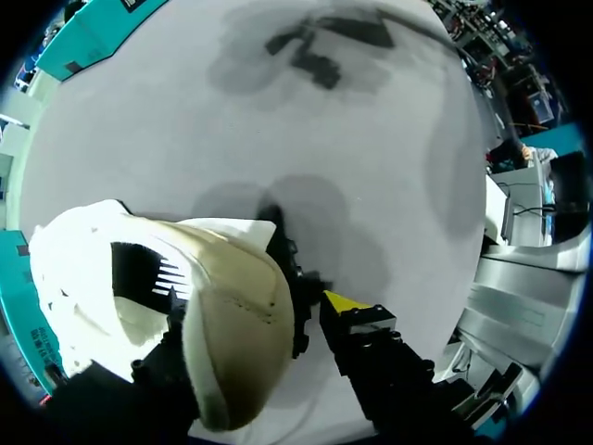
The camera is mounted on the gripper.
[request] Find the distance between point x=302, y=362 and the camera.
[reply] 14.9 cm
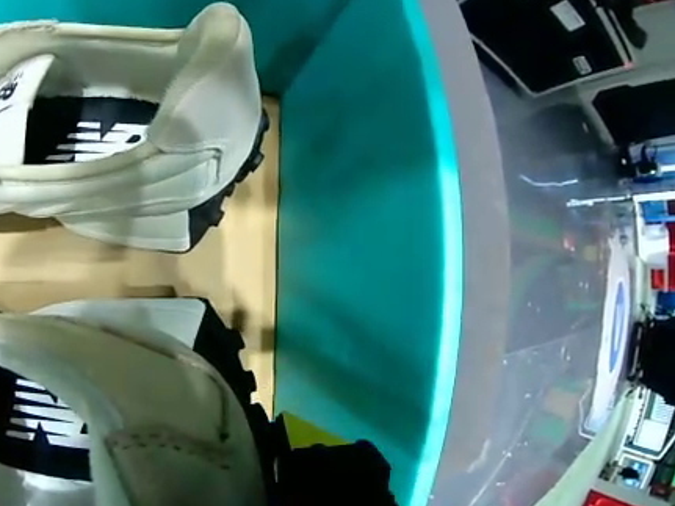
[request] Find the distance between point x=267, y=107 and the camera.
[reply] 21.0 cm
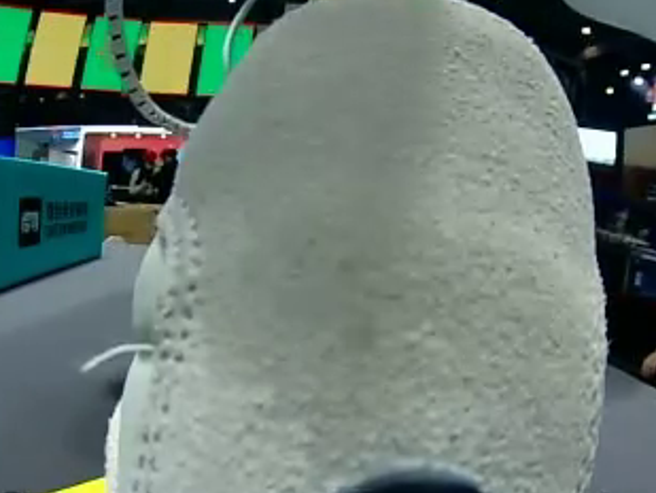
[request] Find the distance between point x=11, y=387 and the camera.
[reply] 18.7 cm
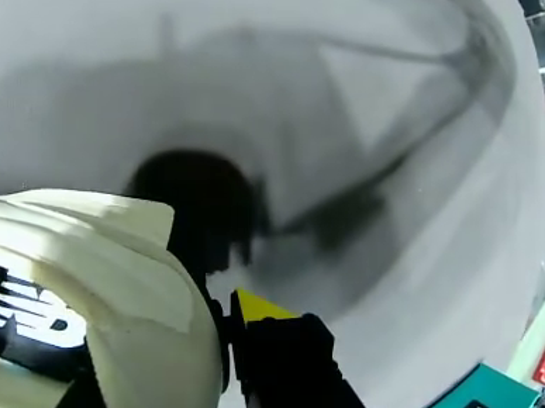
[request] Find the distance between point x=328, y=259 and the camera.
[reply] 18.9 cm
